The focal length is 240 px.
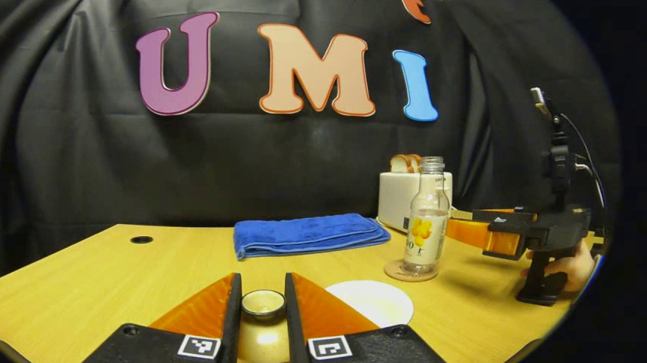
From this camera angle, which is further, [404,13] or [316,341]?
[404,13]

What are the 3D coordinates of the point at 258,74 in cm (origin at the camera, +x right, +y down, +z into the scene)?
(-16.5, -33.7, 58.1)

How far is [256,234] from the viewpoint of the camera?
1.633 feet

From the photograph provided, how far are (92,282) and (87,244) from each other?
0.204 meters

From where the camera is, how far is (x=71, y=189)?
368 millimetres

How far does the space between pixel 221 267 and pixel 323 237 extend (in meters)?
0.232

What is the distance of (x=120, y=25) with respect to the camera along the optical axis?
0.378m

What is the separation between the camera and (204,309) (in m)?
0.093

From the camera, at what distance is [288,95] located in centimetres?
61.7

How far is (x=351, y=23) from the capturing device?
673 mm

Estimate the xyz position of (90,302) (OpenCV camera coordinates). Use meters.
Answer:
(-0.266, 0.183, 0.149)

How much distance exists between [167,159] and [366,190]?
0.593 metres

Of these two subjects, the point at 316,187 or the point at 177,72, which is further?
the point at 316,187

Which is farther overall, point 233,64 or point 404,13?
point 404,13

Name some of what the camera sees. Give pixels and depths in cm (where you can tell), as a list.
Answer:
- bottle (426, 221): 32.0 cm
- beige teacup lid (263, 303)

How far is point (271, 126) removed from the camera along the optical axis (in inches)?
24.34

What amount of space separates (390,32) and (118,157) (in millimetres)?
1036

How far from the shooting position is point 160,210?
0.546 m
